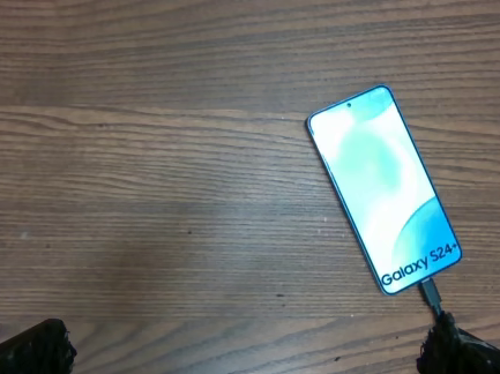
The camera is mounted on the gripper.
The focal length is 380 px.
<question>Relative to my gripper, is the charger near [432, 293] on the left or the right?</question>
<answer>right</answer>
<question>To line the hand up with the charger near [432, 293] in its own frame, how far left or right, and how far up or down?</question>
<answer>Right: 14.6 centimeters / down: 12.5 centimeters</answer>
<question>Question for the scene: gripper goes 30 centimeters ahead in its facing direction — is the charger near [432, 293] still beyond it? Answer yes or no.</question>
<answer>No</answer>
